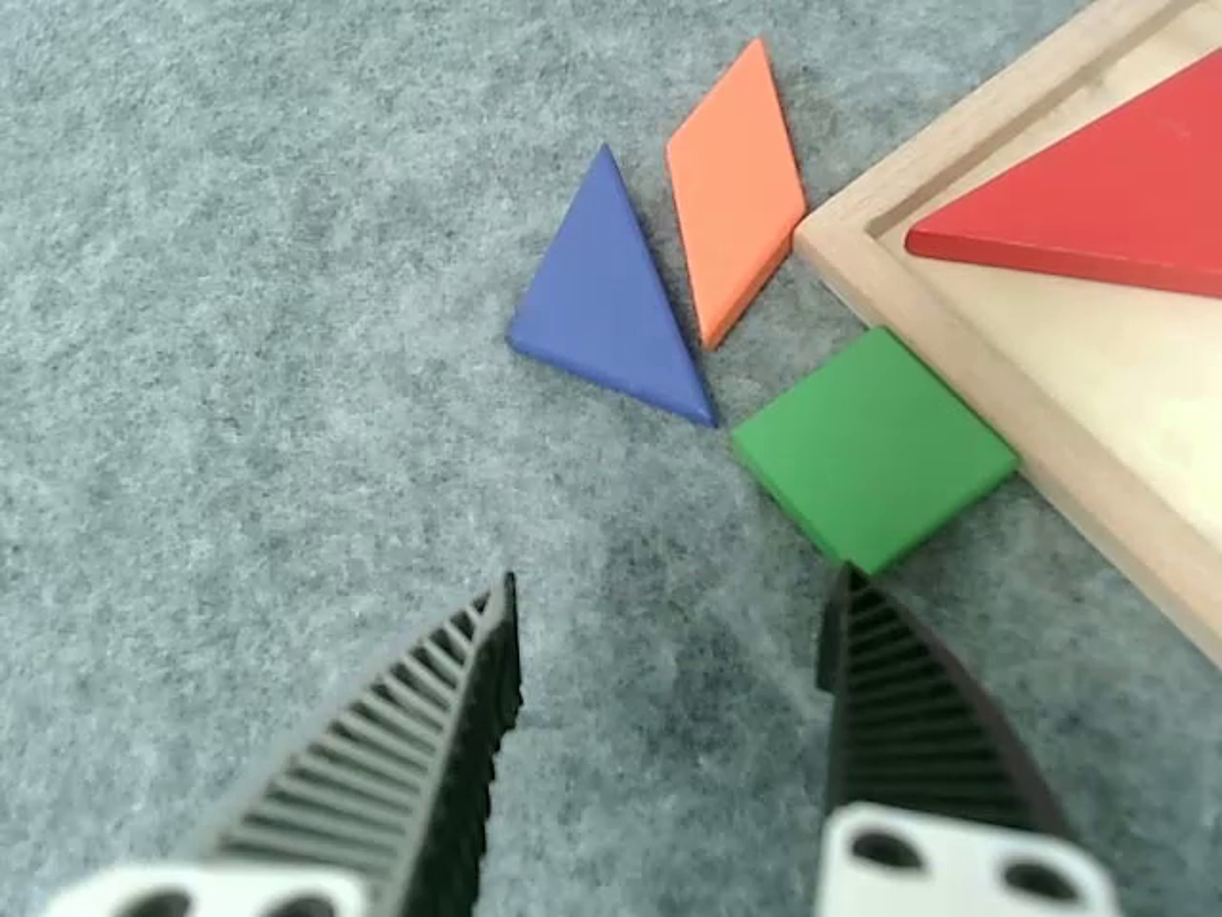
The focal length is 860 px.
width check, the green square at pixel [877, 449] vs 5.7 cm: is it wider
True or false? false
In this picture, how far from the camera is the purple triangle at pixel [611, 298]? 17.3 cm
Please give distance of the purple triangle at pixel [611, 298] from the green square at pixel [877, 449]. 6.0 cm
